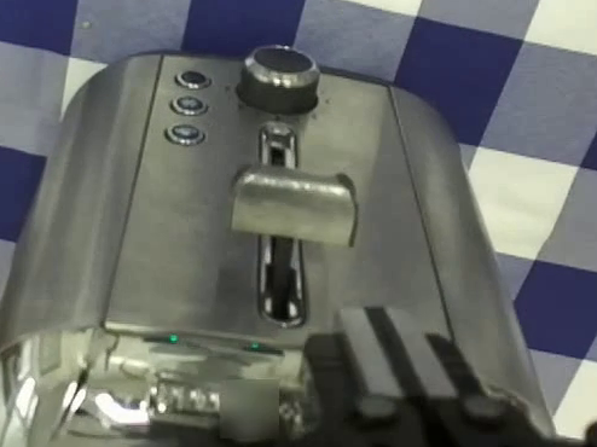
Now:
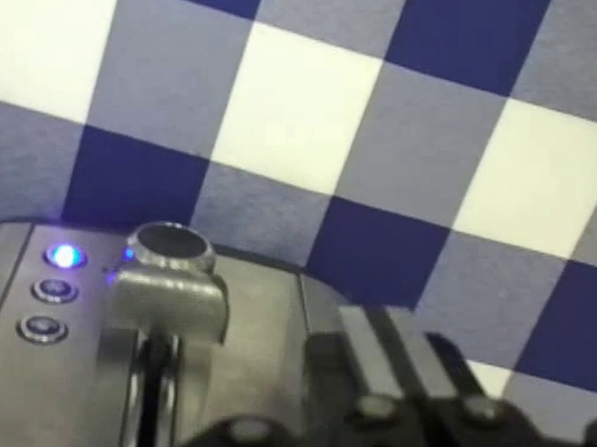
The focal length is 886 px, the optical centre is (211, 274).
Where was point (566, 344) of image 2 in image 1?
out of view
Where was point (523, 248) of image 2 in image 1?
[589, 54]
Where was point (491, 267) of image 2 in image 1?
[560, 73]
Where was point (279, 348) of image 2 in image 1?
[376, 143]
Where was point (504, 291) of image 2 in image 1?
[572, 95]
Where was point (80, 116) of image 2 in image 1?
out of view
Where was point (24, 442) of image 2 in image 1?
[187, 211]
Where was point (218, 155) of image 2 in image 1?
out of view
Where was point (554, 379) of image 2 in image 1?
out of view
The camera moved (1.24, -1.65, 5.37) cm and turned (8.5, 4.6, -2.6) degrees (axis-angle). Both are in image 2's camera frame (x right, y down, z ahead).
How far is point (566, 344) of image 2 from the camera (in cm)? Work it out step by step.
Same point in image 1: out of view, so can't triangulate
Depth by eye ~ 29.5 cm
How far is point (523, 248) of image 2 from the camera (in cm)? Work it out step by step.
Same point in image 1: (589, 54)
Lens distortion: small
Corrected for the turn = (589, 54) rotated by (-8.5, -4.6, 2.6) degrees = (506, 209)
Shift in y = 209 - 248 = -39 px
Pixels from centre = 209 - 274 = -65 px
Depth = (focal length * move down - pixels from centre * move ahead) / shift = (886 * (-1.65) - (-65) * 5.37) / (-39) = (-1461.9 - (-349.05)) / (-39) = -1112.85 / (-39) = 28.5 cm
